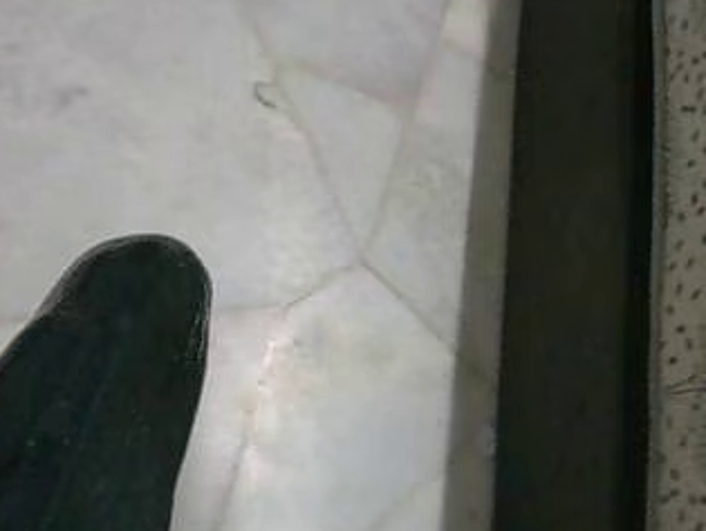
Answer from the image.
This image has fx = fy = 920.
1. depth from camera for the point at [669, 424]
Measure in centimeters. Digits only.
57.3
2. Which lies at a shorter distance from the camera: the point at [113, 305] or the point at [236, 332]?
point at [113, 305]
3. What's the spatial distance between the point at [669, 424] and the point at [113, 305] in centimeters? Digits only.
54.8
